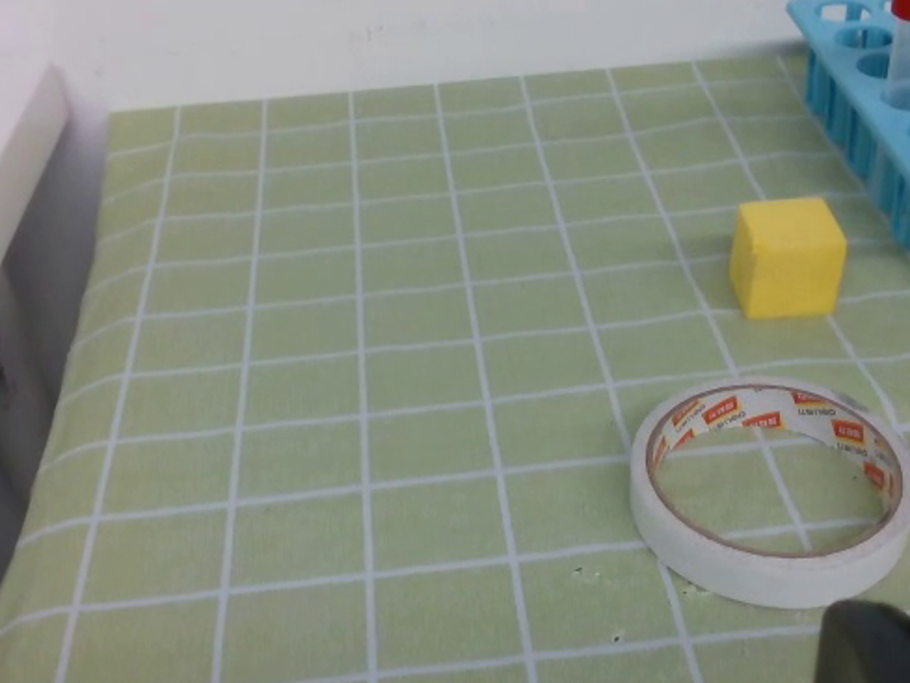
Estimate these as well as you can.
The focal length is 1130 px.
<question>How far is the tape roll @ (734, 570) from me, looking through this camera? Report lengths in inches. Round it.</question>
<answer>~14 inches</answer>
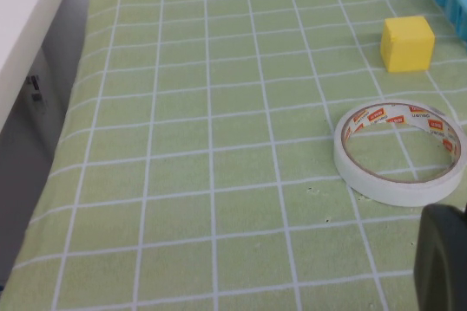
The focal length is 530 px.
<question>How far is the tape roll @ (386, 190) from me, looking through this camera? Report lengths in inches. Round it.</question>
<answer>~14 inches</answer>
